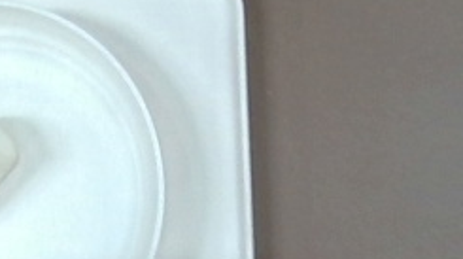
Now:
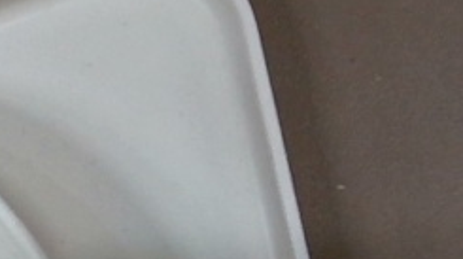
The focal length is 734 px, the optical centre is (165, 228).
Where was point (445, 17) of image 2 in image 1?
[328, 22]
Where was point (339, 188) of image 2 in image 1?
[268, 92]
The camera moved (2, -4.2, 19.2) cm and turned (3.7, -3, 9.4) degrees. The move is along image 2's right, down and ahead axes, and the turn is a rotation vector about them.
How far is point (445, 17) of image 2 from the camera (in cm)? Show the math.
In image 1: (328, 22)
Lens distortion: small
Without the rotation = (328, 22) rotated by (-3.7, 3, -9.4) degrees = (334, 43)
Shift in x = 334 − 445 = -111 px
Pixels from centre = 334 − 165 = 169 px
Depth = (focal length × move right − pixels from centre × move ahead) / shift = (734 × 2 − 169 × 19.2) / (-111) = (1468 − 3244.8) / (-111) = -1776.8 / (-111) = 16.0 cm
